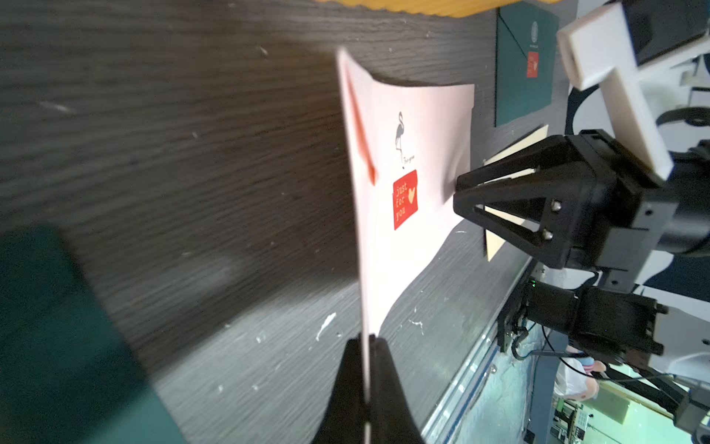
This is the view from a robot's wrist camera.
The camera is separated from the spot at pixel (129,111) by 7cm.
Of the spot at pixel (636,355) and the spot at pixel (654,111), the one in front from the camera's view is the spot at pixel (654,111).
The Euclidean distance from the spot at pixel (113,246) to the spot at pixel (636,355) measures 49cm.
